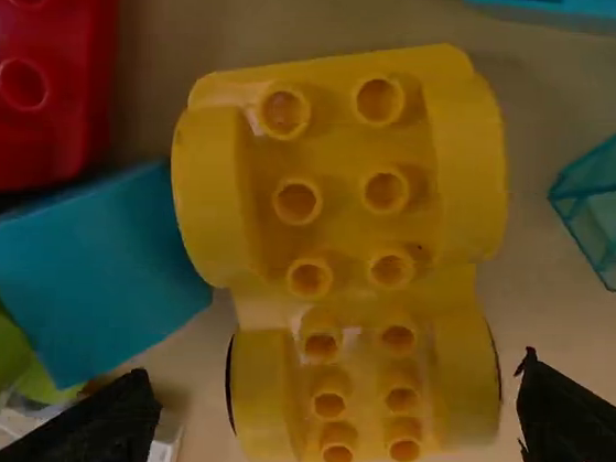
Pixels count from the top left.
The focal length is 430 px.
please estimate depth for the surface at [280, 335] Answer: 9.4 centimeters or so.
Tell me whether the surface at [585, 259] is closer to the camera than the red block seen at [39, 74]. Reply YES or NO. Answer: NO
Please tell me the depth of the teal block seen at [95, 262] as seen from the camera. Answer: Roughly 8.3 centimeters from the viewpoint.
